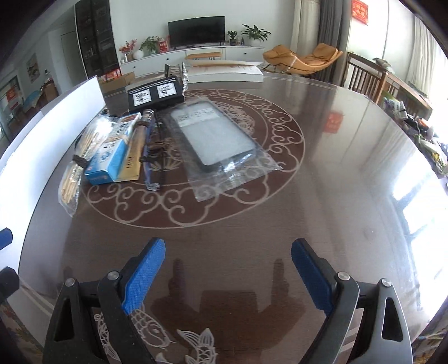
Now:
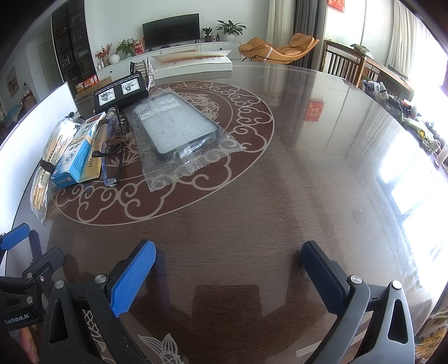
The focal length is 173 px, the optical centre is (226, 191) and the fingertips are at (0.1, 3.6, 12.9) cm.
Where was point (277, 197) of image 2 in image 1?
[307, 215]
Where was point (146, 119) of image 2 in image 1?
[185, 126]
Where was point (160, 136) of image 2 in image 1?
[203, 148]
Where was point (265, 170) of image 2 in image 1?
[297, 189]
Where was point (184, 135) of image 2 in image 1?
[226, 149]
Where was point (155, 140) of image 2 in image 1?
[198, 151]
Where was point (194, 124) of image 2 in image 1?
[234, 138]
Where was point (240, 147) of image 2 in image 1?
[276, 166]
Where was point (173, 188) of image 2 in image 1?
[217, 199]
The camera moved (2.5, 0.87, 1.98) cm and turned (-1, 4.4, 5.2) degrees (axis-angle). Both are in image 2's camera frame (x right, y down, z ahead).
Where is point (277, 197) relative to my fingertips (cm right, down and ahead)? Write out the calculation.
Match in image 1: (307, 215)
Lens distortion: too large to triangulate
Depth by eye ~ 13.9 cm
Right of the camera = (x - centre x) * depth / focal length = (277 - 226) * 13.9 / 173 = 4.1 cm
Down from the camera = (y - centre y) * depth / focal length = (197 - 191) * 13.9 / 173 = 0.5 cm
Offset = (right, down, depth) - fingertips = (4.1, 0.5, 13.9) - (0.1, 3.6, 12.9) = (4.0, -3.1, 1.0) cm
Between the fingers? no
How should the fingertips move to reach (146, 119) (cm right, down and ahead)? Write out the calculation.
Match in image 1: (185, 126)
Lens distortion: too large to triangulate
Depth by eye ~ 19.9 cm
Right of the camera ~ -10.8 cm
Down from the camera ~ -9.7 cm
Offset = (right, down, depth) - fingertips = (-10.8, -9.7, 19.9) - (0.1, 3.6, 12.9) = (-10.9, -13.3, 7.0) cm
Between the fingers? no
